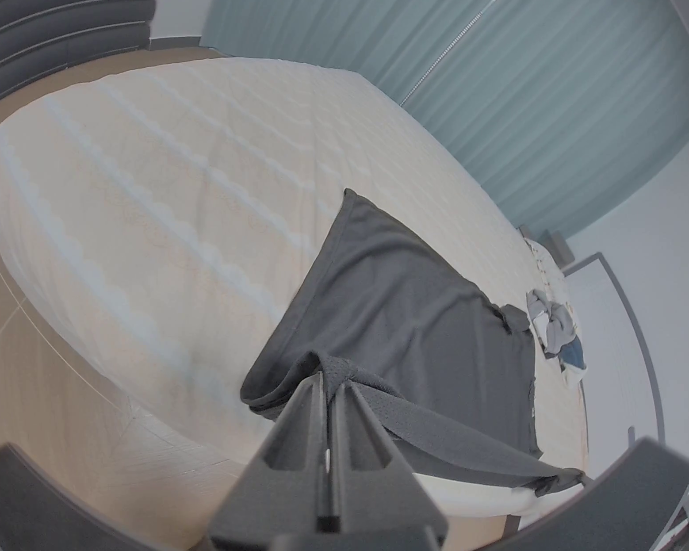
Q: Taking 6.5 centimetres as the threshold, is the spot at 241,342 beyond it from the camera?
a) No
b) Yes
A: b
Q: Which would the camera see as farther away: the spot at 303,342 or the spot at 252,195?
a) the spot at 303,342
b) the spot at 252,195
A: b
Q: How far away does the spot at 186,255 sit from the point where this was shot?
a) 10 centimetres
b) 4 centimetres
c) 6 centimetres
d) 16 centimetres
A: d
